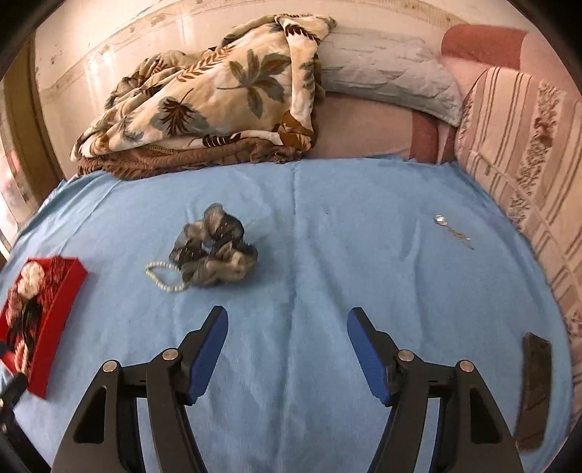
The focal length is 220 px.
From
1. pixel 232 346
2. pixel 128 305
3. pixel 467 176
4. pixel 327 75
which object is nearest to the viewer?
pixel 232 346

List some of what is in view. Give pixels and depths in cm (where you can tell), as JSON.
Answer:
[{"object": "dark phone", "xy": [535, 386]}, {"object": "small silver pendant", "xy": [451, 229], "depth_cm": 29.2}, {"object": "striped cushion", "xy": [527, 152]}, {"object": "grey scrunchie", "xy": [215, 254], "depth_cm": 23.2}, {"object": "pearl bracelet", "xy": [164, 278]}, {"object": "leaf-print blanket", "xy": [218, 94], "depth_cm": 35.5}]

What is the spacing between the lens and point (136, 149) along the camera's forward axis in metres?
0.444

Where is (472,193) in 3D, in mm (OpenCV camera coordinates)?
(419, -132, 365)

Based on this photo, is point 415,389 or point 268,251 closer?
point 415,389

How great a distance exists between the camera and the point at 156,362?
0.065 m

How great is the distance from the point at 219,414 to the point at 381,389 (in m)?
0.157

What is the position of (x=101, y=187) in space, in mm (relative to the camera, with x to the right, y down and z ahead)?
(-525, -180, 449)

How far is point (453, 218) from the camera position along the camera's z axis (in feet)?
1.015

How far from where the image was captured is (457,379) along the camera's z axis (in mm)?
53

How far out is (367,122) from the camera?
1.425 feet

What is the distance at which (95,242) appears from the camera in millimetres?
310

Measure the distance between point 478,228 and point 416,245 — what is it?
6.57 inches

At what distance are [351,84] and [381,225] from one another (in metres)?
0.320

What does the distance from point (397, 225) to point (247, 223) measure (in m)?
0.222

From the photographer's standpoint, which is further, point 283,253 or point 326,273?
point 283,253

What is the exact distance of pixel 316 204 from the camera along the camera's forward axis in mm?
345

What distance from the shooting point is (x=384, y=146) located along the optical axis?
1.527 ft
